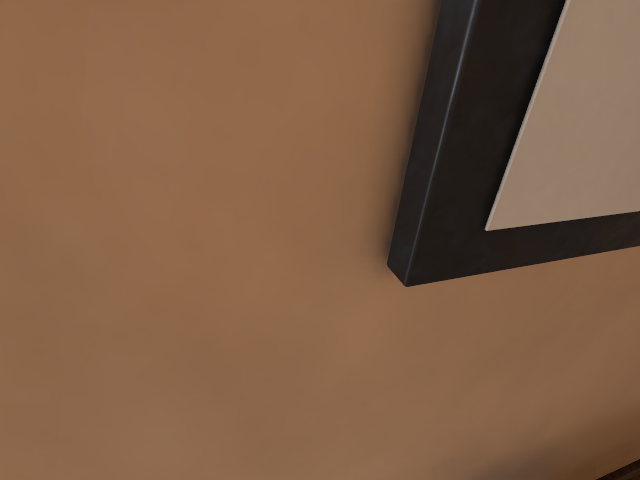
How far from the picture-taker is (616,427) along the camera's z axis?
116.9 cm

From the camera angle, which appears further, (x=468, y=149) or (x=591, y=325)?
(x=591, y=325)

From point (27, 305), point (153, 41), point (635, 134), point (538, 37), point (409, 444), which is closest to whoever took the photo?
point (153, 41)

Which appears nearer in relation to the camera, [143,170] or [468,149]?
[143,170]

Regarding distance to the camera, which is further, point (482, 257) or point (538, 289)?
point (538, 289)

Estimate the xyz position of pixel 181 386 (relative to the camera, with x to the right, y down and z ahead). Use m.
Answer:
(-0.162, 0.171, 0.428)

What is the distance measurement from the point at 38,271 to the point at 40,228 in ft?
0.136

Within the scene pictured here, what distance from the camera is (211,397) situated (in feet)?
1.493

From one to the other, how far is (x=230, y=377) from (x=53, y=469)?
22.5cm

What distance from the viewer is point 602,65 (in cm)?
30.7

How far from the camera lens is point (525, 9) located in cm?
27.2

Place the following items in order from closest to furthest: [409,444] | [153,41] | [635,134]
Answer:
[153,41]
[635,134]
[409,444]

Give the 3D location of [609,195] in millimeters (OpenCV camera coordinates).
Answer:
(319, -49, 404)

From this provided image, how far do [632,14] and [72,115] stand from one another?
1.418ft

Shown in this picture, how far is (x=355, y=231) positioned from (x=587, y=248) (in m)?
0.312

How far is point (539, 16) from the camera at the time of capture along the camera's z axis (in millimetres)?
279

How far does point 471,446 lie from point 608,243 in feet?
1.916

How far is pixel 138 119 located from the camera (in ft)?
0.893

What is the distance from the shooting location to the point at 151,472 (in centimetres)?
49.1

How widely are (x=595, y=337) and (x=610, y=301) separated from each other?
10.6 cm

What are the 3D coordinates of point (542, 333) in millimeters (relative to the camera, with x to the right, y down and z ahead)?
(404, 170, 666)

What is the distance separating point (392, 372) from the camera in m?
0.564

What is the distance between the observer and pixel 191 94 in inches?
10.85
